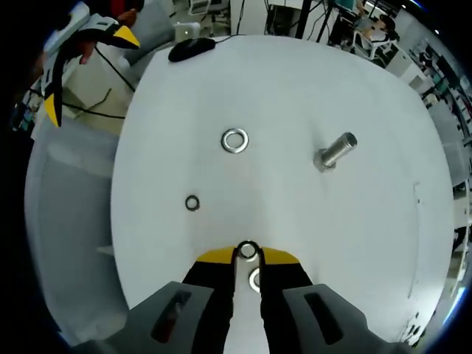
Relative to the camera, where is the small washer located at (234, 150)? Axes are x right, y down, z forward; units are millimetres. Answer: (-8, -36, 188)
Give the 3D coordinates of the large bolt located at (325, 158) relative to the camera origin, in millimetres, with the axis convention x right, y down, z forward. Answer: (100, -25, 166)
